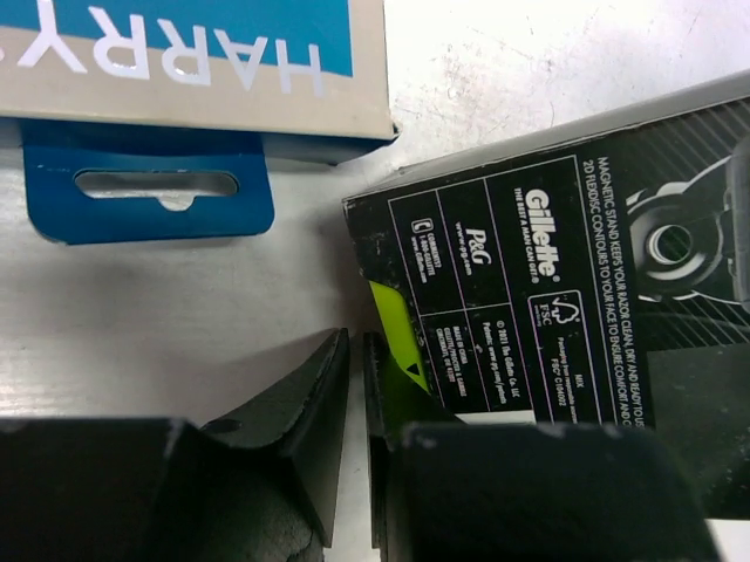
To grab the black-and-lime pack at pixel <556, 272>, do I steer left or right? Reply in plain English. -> Relative to the end effector, the black-and-lime pack at pixel <556, 272> falls on the right.
